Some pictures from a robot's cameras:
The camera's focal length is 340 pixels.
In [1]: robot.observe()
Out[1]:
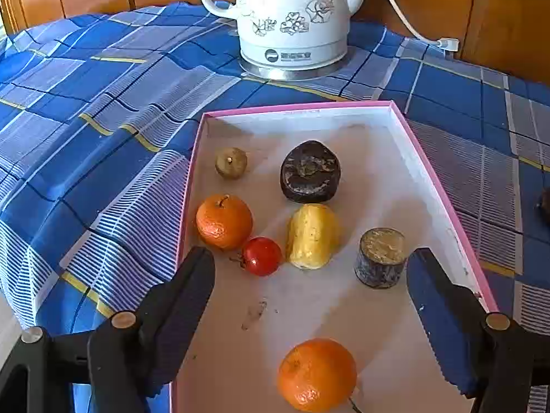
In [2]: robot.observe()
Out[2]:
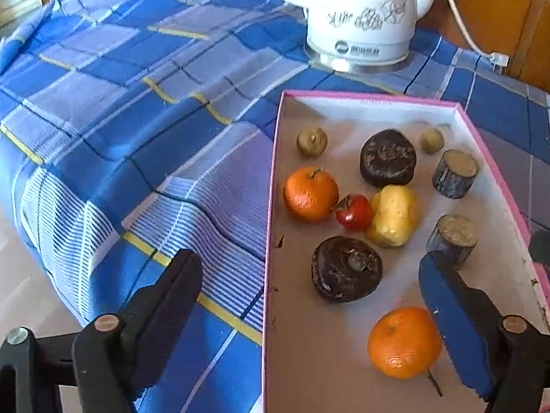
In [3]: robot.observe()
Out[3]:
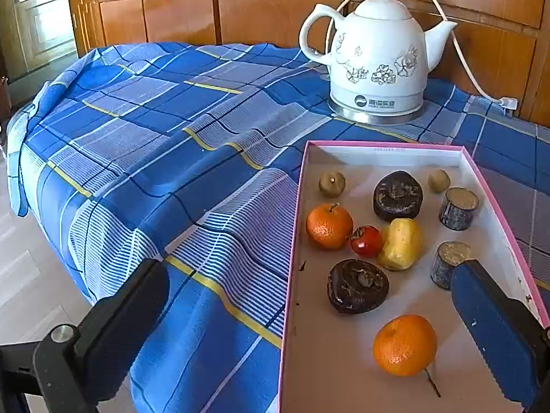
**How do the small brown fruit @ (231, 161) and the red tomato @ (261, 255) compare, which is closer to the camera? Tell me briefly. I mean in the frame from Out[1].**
The red tomato, it seems.

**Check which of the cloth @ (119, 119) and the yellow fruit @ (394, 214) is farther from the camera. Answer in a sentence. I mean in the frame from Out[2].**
The cloth, it's more distant.

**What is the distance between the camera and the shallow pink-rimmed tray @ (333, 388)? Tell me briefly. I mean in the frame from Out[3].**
Somewhere near 18.2 centimeters.

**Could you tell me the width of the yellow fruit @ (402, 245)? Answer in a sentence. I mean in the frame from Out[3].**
My estimate is 3.2 centimeters.

